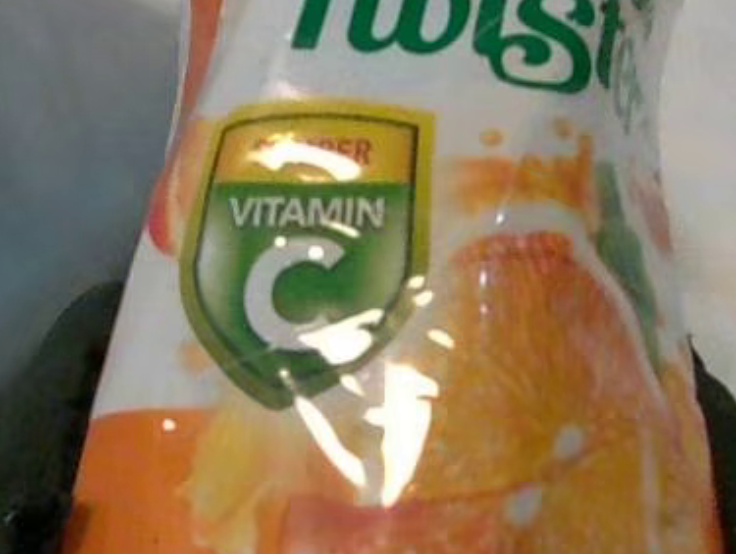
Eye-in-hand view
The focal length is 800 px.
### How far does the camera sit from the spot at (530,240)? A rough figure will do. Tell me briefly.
Estimated at 6 cm.

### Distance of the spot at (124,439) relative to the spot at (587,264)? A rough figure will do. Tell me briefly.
About 4 cm.

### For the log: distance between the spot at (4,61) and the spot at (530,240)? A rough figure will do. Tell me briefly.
approx 22 cm

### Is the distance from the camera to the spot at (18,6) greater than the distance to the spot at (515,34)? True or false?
true

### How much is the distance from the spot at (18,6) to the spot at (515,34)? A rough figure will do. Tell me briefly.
About 24 cm apart.

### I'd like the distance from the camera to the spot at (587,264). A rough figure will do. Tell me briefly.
The camera is 6 cm from the spot at (587,264).

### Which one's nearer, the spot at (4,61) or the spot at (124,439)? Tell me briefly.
I'd say the spot at (124,439).

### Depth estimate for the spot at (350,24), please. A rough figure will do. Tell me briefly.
Roughly 7 cm.

